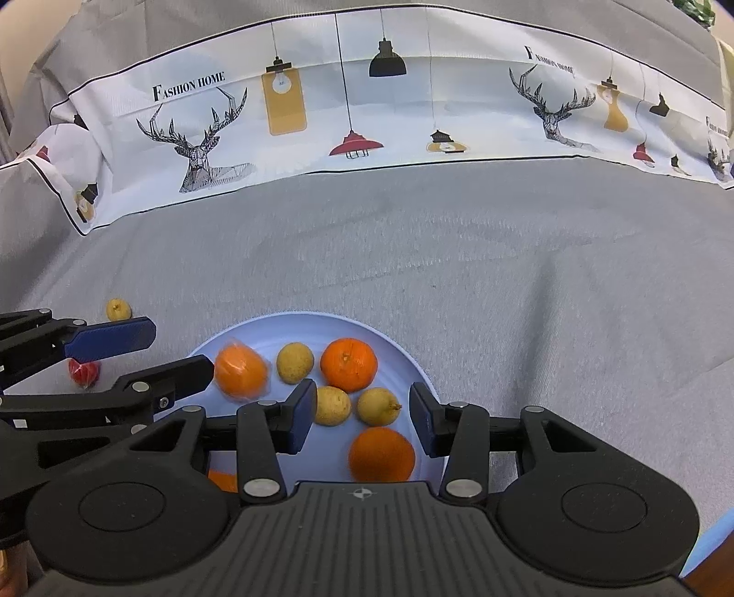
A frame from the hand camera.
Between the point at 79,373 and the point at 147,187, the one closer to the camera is the point at 79,373.
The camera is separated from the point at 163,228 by 39.0 cm.
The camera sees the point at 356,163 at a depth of 45.6 cm.
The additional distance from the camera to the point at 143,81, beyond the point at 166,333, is 11.2 cm.
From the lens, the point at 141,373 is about 12.4 cm away.
